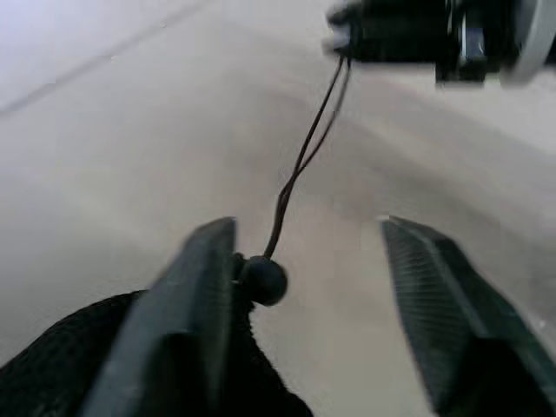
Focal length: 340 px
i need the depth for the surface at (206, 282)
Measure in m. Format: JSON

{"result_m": 0.070}

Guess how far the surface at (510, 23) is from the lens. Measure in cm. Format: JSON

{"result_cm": 15.0}

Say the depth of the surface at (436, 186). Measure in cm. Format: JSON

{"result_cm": 22.4}

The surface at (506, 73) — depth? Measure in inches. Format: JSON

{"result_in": 6.2}

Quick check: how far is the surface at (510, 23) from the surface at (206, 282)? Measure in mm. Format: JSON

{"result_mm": 172}

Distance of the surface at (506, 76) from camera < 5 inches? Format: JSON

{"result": false}

